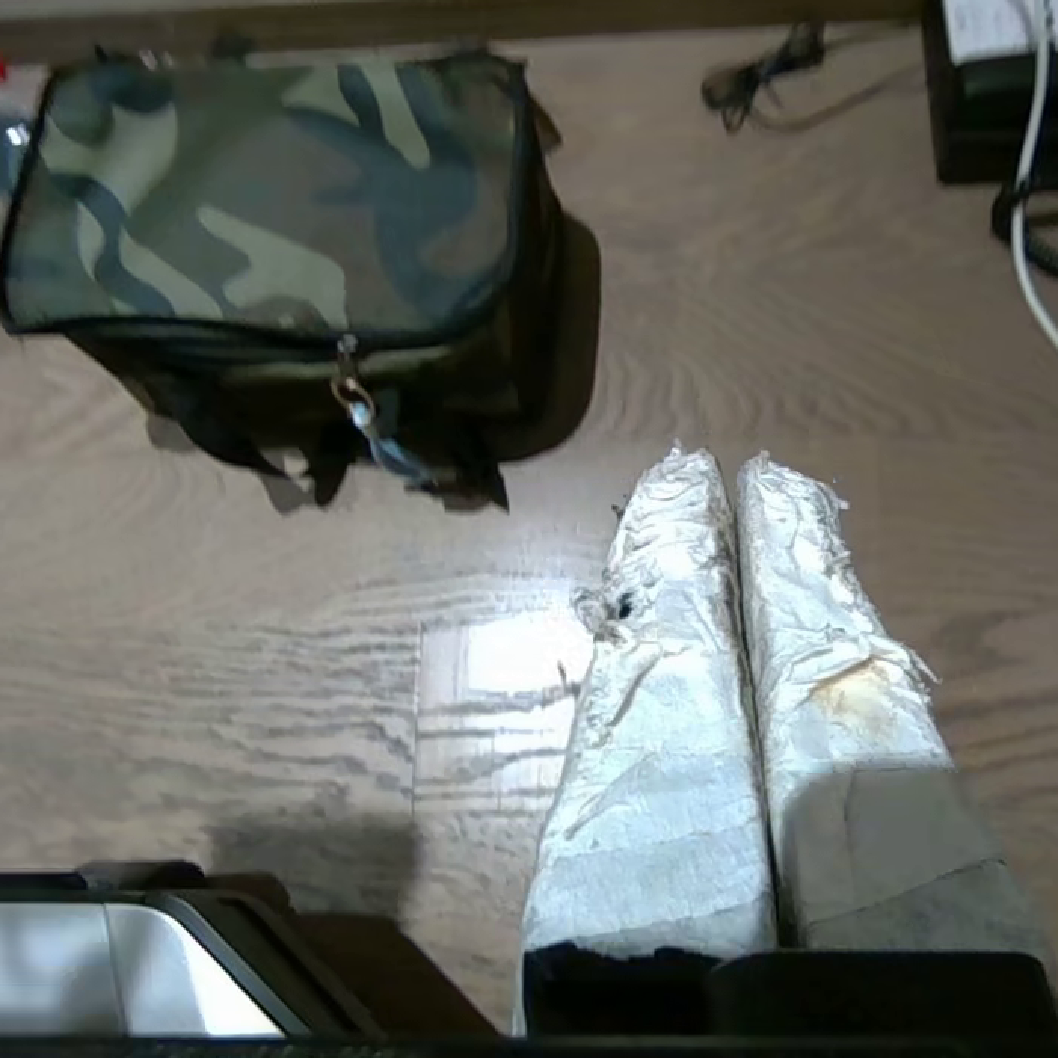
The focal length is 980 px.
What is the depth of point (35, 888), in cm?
40.3
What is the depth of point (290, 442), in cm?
67.3
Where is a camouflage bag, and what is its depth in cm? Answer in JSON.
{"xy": [281, 231], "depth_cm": 56.8}
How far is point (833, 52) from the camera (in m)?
0.778
